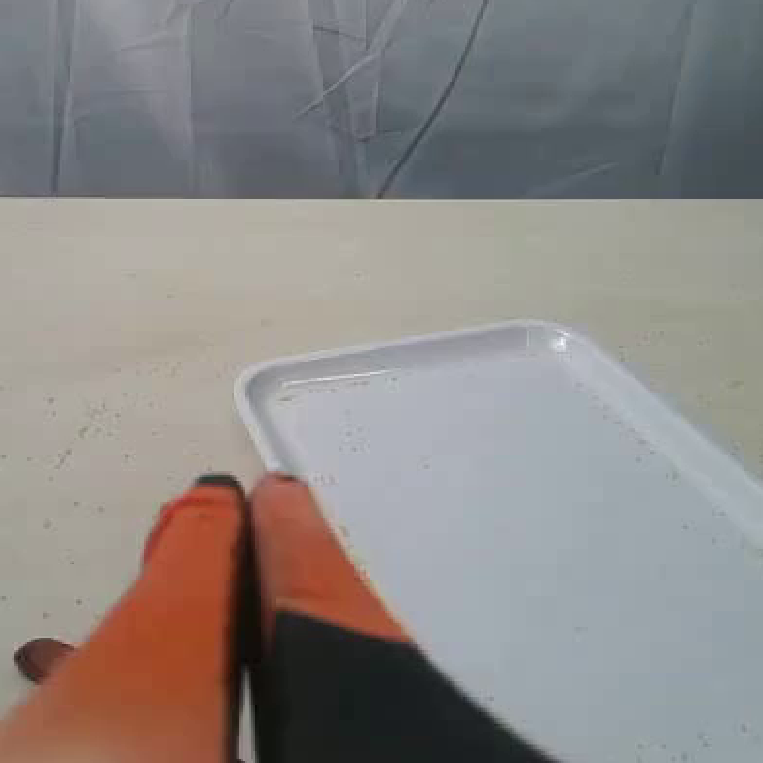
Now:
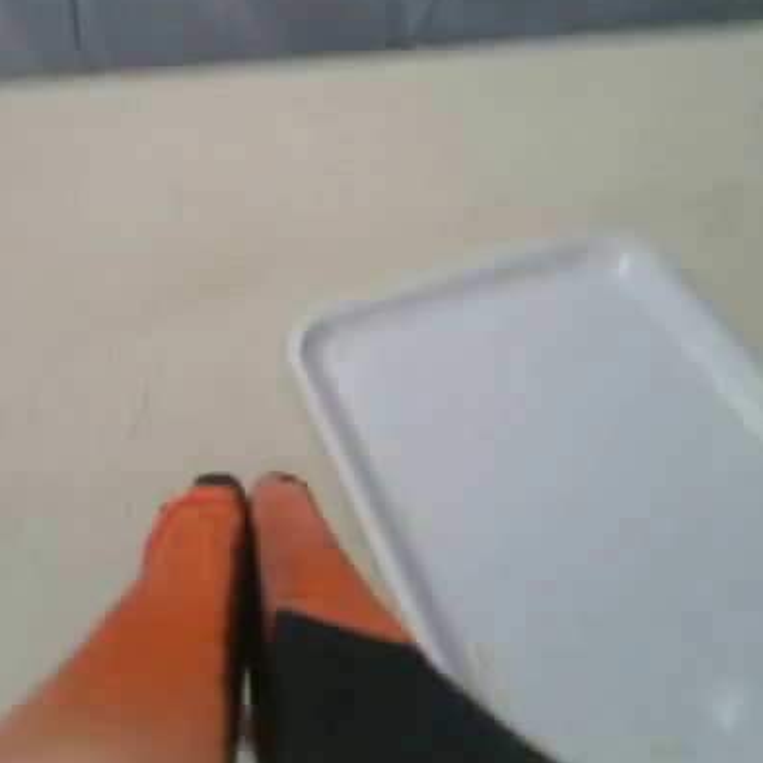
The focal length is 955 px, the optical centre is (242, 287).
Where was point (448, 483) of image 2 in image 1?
[388, 497]
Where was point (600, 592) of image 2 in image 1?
[543, 592]
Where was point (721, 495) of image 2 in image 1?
[664, 519]
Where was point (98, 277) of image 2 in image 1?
[49, 327]
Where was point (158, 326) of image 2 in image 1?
[104, 365]
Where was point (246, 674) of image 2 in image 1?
on the gripper
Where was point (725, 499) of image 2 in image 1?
[668, 522]
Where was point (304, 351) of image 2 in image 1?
[250, 392]
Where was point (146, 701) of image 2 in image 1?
on the gripper
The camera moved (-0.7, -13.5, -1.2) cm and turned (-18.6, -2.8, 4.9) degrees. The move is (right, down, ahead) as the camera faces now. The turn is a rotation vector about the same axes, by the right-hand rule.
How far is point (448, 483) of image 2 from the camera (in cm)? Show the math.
In image 1: (388, 497)
Lens distortion: small
Without the rotation = (388, 497) rotated by (18.6, 2.8, -4.9) degrees = (438, 169)
Parallax in y = 169 - 483 = -314 px
Pixels from centre = 169 - 287 = -118 px
Depth = (focal length * move down - pixels from centre * move ahead) / parallax = (955 * (-13.5) - (-118) * (-1.2)) / (-314) = (-12892.5 - 141.6) / (-314) = -13034.1 / (-314) = 41.5 cm
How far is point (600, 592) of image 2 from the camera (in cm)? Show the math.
In image 1: (543, 592)
Lens distortion: small
Without the rotation = (543, 592) rotated by (18.6, 2.8, -4.9) degrees = (592, 247)
Parallax in y = 247 - 592 = -345 px
Pixels from centre = 247 - 287 = -40 px
Depth = (focal length * move down - pixels from centre * move ahead) / parallax = (955 * (-13.5) - (-40) * (-1.2)) / (-345) = (-12892.5 - 48) / (-345) = -12940.5 / (-345) = 37.5 cm
